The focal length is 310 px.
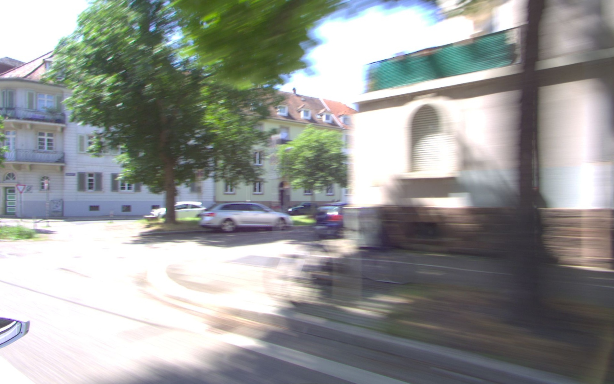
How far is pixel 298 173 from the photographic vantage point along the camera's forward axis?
76.9 ft

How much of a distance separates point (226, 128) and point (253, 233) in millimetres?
6642

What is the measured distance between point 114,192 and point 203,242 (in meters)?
23.4

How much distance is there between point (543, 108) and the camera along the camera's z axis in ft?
9.99

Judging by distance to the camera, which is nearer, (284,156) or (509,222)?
(509,222)

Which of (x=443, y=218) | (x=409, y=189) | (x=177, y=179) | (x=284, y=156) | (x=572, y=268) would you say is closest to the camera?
(x=572, y=268)

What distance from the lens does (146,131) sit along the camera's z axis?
15364 mm

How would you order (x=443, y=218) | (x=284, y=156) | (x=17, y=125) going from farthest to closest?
(x=17, y=125), (x=284, y=156), (x=443, y=218)

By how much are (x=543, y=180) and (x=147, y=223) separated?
18900mm

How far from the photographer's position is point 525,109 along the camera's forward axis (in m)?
3.14

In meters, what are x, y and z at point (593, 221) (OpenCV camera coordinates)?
(5.66, 0.46, 6.21)

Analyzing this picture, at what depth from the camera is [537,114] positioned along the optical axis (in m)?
3.09

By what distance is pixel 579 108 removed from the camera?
639 centimetres

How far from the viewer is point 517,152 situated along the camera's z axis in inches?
128

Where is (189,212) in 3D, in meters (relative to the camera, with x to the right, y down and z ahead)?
(-9.26, 1.09, 24.59)

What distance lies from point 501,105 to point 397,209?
5.05 meters

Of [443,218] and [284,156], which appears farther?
[284,156]

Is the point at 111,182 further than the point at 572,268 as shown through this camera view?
Yes

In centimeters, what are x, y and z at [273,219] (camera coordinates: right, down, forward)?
(-176, 109, 1622)

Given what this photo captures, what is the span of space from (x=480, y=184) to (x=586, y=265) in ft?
8.01

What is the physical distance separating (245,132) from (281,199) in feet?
72.9

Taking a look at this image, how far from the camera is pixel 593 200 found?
6.28 metres

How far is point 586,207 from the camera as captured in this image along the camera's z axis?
6329mm
